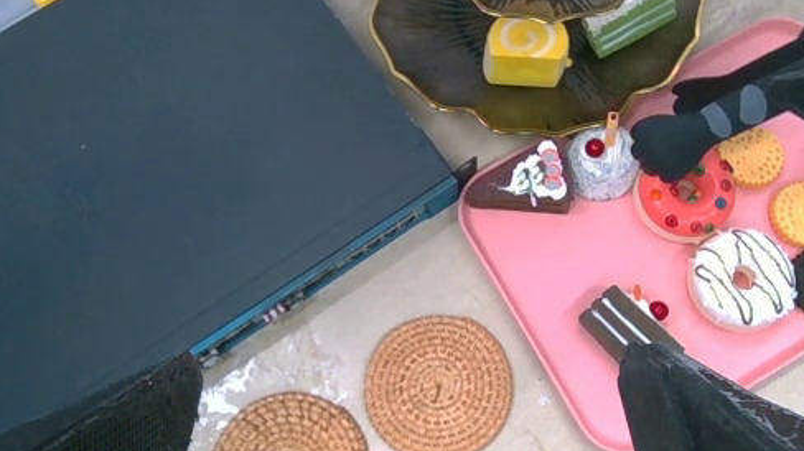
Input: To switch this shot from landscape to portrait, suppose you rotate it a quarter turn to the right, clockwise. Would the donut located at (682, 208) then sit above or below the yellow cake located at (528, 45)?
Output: below
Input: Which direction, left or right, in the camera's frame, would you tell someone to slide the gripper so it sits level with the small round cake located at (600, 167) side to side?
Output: right
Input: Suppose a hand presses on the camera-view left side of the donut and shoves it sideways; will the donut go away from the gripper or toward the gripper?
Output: away from the gripper
